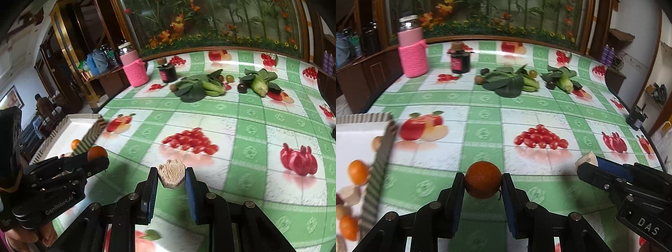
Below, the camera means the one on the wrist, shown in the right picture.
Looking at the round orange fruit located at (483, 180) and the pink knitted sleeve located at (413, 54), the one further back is the pink knitted sleeve.
